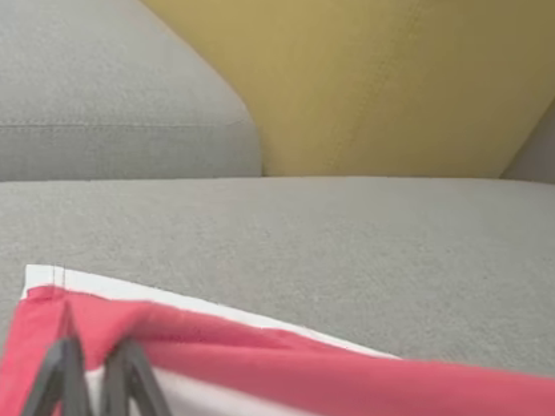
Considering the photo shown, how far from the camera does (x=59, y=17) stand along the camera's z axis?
0.66 metres

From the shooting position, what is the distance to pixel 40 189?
1.255ft

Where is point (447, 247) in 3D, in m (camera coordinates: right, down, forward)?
(0.109, 0.029, 0.479)

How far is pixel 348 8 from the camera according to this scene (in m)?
0.69

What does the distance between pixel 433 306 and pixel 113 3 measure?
22.48 inches

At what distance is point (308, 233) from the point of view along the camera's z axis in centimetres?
43.0

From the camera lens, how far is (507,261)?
19.33 inches

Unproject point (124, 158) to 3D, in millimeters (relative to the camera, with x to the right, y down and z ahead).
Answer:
(-136, -46, 587)

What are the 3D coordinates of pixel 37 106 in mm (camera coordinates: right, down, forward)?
(-199, -89, 536)

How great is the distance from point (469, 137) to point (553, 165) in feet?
0.49

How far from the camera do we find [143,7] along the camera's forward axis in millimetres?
848

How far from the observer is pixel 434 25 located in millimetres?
671

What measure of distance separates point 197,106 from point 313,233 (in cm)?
27.3

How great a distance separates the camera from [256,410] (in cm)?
13.1

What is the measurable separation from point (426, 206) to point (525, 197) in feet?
0.54

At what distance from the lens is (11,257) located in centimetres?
30.8

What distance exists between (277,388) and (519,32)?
0.67 m
